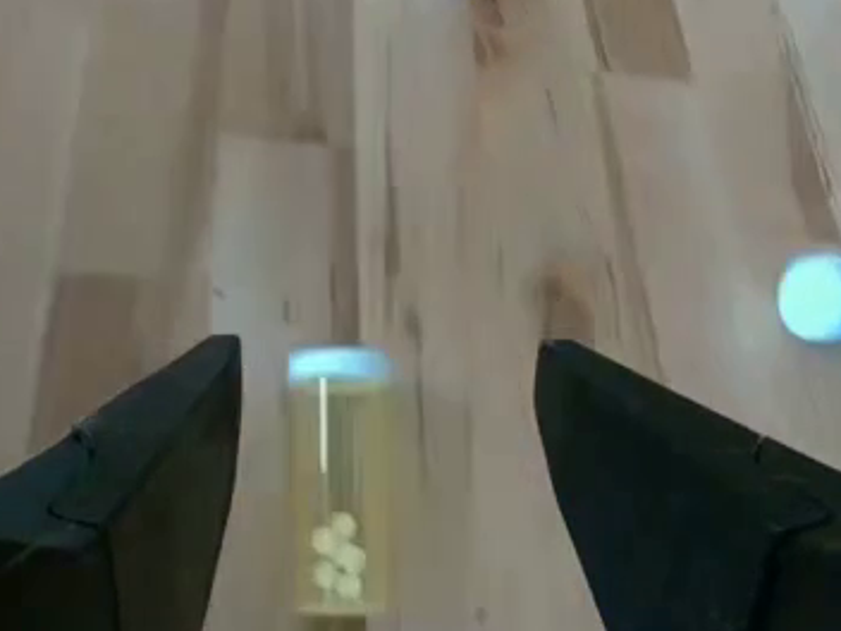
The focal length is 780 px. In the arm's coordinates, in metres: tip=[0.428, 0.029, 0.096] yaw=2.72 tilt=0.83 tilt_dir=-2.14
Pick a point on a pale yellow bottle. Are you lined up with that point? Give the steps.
Pale yellow bottle: pixel (333, 486)
Spot straight below the gripper: (306, 494)
Offset right in the picture ~ 0.008 m
Offset up in the picture ~ 0.002 m
Picture right, in the arm's axes = (cos(yaw), sin(yaw)) = (cos(2.72), sin(2.72)) = (-0.912, 0.409)
Picture up, in the arm's axes = (-sin(yaw), cos(yaw)) = (-0.409, -0.912)
Move = offset right * picture right + offset up * picture up = 0.008 * (-0.912, 0.409) + 0.002 * (-0.409, -0.912) = (-0.008, 0.001) m
Target = tip + move = (0.428, 0.029) + (-0.008, 0.001) = (0.420, 0.030) m
Distance to move = sqrt((-0.008)**2 + 0.001**2) = 0.008 m
Lined up (within 0.02 m)? 0.008 < 0.02, so yes
